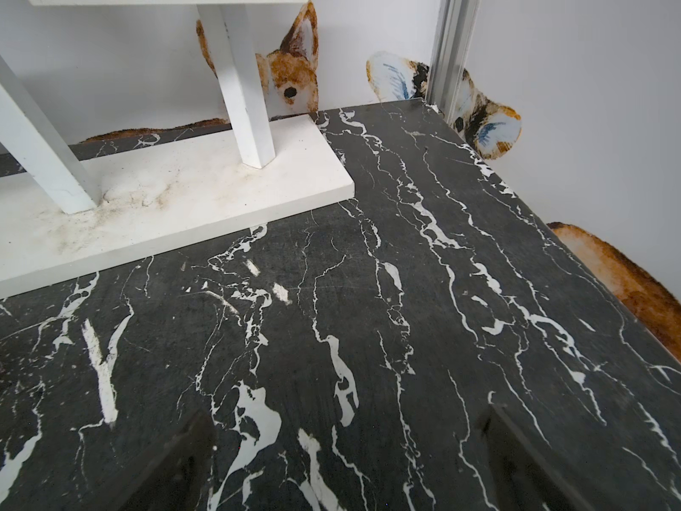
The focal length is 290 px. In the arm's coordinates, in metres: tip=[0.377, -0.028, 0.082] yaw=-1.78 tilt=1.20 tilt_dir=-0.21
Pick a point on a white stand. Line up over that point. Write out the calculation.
White stand: at (129, 211)
Going straight down, the gripper lands at: (352, 464)
Error right in the picture ~ -0.196 m
Error up in the picture ~ 0.172 m
Picture right, in the arm's axes = (cos(yaw), sin(yaw)) = (cos(-1.78), sin(-1.78)) = (-0.208, -0.978)
Picture up, in the arm's axes = (-sin(yaw), cos(yaw)) = (0.978, -0.208)
Move = error right * picture right + error up * picture up = -0.196 * (-0.208, -0.978) + 0.172 * (0.978, -0.208) = (0.209, 0.156) m
Target = tip + move = (0.377, -0.028) + (0.209, 0.156) = (0.586, 0.128) m
Length of the move = sqrt(0.209**2 + 0.156**2) = 0.261 m
Lined up already (within 0.02 m)? 0.261 >= 0.02, so no
